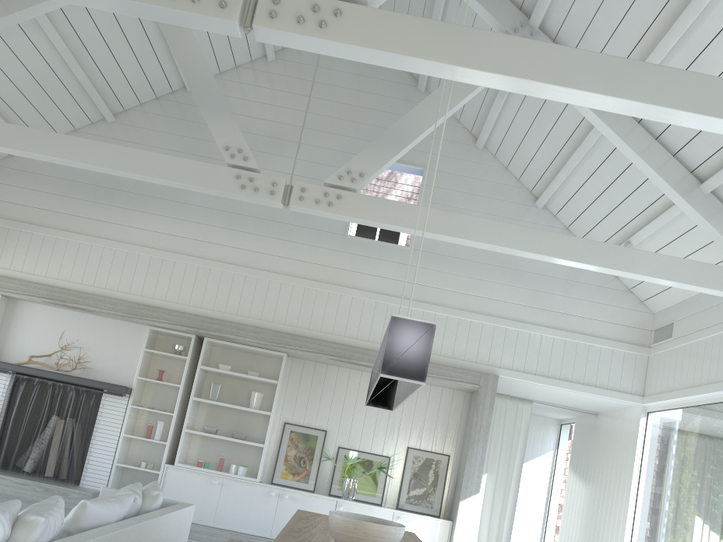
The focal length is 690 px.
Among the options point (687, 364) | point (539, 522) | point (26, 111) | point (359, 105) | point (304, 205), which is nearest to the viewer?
point (304, 205)

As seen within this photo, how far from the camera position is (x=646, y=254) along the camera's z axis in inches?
219

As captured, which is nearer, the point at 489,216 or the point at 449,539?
the point at 449,539

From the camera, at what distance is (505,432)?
8.71m

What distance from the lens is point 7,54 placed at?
6.68 meters

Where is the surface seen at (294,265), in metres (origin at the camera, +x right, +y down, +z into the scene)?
(-0.76, -0.05, 7.82)

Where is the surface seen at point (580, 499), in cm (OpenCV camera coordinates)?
(286, 298, 870)

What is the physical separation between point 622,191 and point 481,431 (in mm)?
2826

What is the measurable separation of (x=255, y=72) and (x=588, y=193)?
4090 mm

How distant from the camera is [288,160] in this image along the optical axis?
8149mm

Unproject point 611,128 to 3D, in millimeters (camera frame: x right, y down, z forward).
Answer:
(2063, -1160, 5827)

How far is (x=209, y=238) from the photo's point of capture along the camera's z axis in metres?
7.87

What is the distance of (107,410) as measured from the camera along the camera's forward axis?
291 inches

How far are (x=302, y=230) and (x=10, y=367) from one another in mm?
3507

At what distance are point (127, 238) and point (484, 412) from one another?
4436 mm

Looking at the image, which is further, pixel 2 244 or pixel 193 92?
pixel 2 244

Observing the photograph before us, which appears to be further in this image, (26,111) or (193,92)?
(26,111)

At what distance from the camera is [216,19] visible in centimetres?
335

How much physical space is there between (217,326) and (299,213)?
62.9 inches

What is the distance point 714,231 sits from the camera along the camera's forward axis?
565 centimetres

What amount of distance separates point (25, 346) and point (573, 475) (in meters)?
7.10

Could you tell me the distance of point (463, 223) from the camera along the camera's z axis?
558 centimetres

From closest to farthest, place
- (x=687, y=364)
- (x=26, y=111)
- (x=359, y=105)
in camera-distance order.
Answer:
(x=687, y=364)
(x=26, y=111)
(x=359, y=105)
